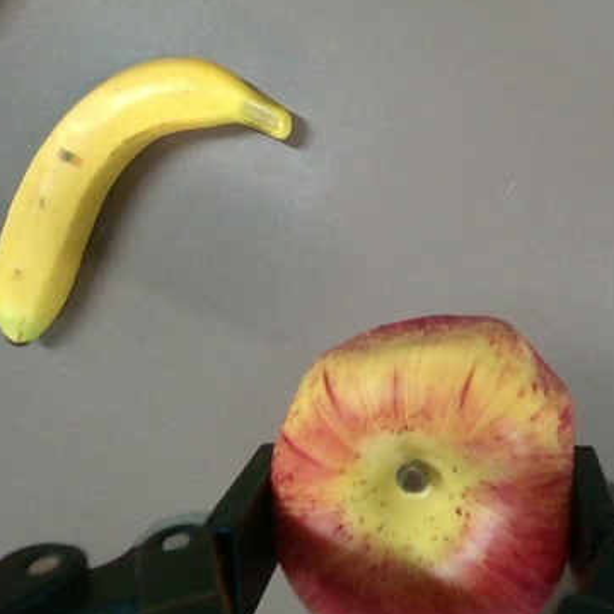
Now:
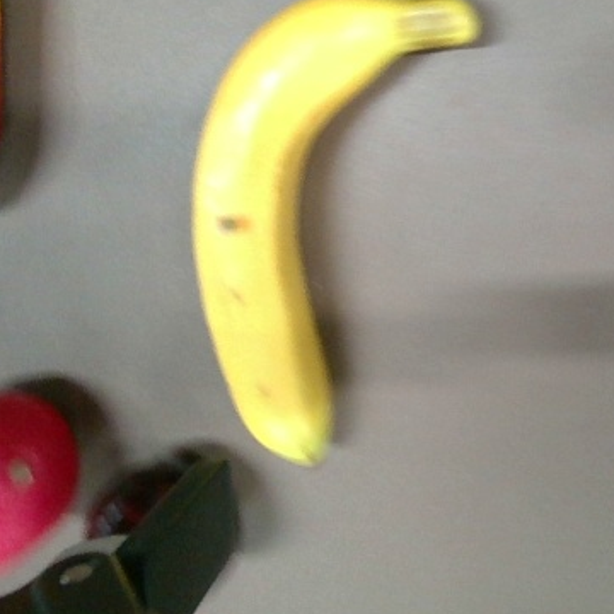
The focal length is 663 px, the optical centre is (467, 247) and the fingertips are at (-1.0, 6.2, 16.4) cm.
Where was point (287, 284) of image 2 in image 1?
[81, 214]
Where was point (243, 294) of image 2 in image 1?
[46, 203]
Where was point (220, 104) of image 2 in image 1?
[109, 85]
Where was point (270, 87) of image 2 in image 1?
[145, 94]
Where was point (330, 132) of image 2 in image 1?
[170, 140]
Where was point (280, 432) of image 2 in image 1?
[10, 306]
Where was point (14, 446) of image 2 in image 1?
out of view
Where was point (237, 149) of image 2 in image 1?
[102, 116]
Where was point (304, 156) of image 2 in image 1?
[142, 143]
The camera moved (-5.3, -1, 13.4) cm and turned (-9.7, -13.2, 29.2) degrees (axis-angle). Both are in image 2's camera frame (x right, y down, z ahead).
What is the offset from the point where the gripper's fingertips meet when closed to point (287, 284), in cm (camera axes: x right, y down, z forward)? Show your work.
Match in image 1: (81, 214)
Lens distortion: small
Corrected for the turn = (81, 214) rotated by (9.7, 13.2, -29.2) degrees = (261, 253)
Disparity in y = 253 − 284 = -31 px
Pixels from centre = 253 − 247 = 6 px
Depth = (focal length × move down − pixels from centre × move ahead) ÷ disparity = (663 × (-1) − 6 × 13.4) ÷ (-31) = (-663 − 80.4) ÷ (-31) = -743.4 ÷ (-31) = 24.0 cm
Right of the camera = (x − centre x) × depth ÷ focal length = (287 − 467) × 24.0 ÷ 663 = -6.5 cm
Down from the camera = (y − centre y) × depth ÷ focal length = (284 − 247) × 24.0 ÷ 663 = 1.3 cm
From the fingertips = (right, down, depth) − fingertips = (-6.5, 1.3, 24.0) − (-1.0, 6.2, 16.4) = (-5.5, -4.9, 7.6) cm
Between the fingers? no
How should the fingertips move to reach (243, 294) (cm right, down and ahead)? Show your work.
Match in image 1: (46, 203)
Lens distortion: small
Corrected for the turn = (46, 203) rotated by (9.7, 13.2, -29.2) degrees = (232, 259)
Disparity in y = 259 − 294 = -35 px
Pixels from centre = 259 − 247 = 12 px
Depth = (focal length × move down − pixels from centre × move ahead) ÷ disparity = (663 × (-1) − 12 × 13.4) ÷ (-35) = (-663 − 160.8) ÷ (-35) = -823.8 ÷ (-35) = 23.5 cm
Right of the camera = (x − centre x) × depth ÷ focal length = (243 − 467) × 23.5 ÷ 663 = -7.9 cm
Down from the camera = (y − centre y) × depth ÷ focal length = (294 − 247) × 23.5 ÷ 663 = 1.7 cm
From the fingertips = (right, down, depth) − fingertips = (-7.9, 1.7, 23.5) − (-1.0, 6.2, 16.4) = (-6.9, -4.5, 7.1) cm
Between the fingers? no
